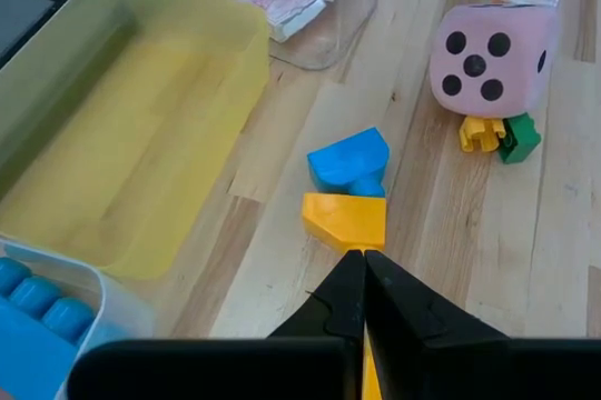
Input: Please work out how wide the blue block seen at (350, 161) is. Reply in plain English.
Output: 6.4 centimetres
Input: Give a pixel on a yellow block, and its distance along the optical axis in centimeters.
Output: (345, 220), 26.7 centimetres
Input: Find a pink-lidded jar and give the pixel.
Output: I can't answer that: there isn't a pink-lidded jar in the photo.
